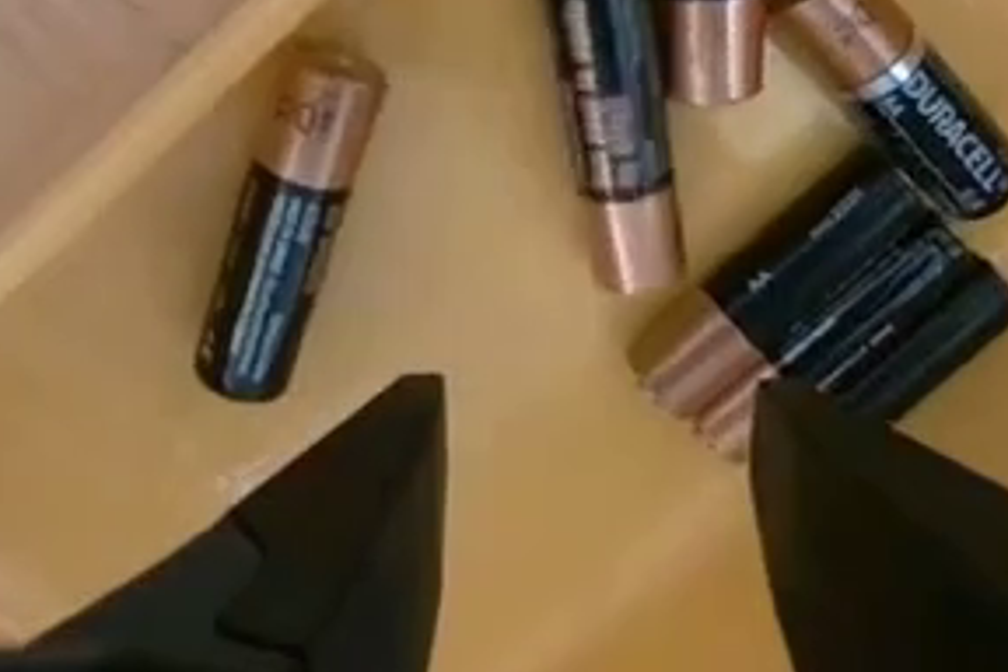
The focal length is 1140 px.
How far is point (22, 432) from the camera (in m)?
0.164
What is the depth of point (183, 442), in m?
0.170
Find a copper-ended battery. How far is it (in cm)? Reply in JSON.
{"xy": [320, 127], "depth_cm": 14.1}
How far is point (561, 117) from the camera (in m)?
0.158
